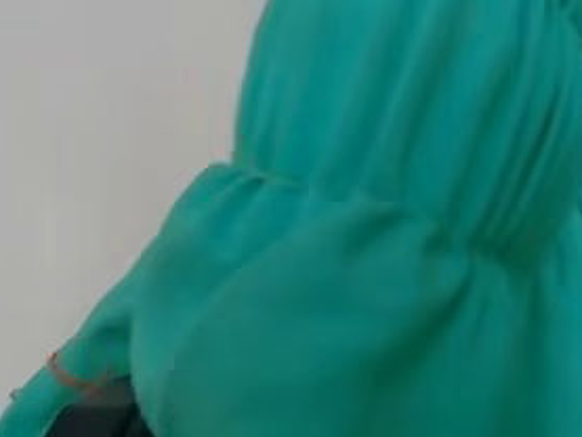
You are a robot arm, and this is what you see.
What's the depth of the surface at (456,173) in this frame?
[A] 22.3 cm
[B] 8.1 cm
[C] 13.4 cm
[B] 8.1 cm

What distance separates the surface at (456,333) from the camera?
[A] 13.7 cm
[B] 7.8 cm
[B] 7.8 cm

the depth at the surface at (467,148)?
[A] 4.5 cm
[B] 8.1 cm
[B] 8.1 cm

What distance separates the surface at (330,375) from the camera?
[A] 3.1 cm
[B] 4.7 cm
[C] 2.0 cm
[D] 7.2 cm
[D] 7.2 cm

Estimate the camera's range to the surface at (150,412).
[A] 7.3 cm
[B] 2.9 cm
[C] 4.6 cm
[A] 7.3 cm

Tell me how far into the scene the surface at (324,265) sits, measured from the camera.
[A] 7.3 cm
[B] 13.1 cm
[A] 7.3 cm

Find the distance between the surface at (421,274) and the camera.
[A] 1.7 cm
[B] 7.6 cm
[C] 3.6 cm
[B] 7.6 cm

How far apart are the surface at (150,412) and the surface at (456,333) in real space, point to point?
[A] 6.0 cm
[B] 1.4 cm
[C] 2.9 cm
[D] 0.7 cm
[C] 2.9 cm

